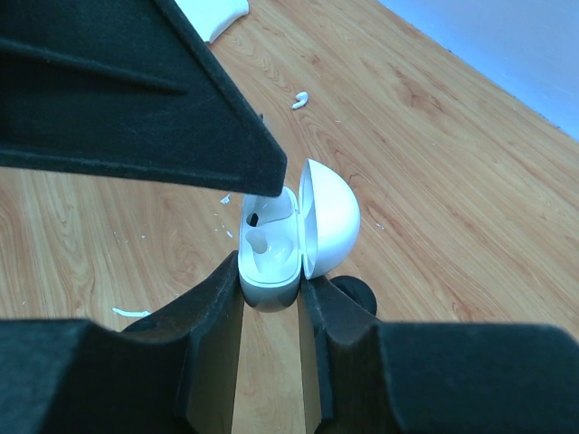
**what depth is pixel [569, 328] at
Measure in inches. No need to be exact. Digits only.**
12

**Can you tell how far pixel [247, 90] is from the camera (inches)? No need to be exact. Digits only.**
19

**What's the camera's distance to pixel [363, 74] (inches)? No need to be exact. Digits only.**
21

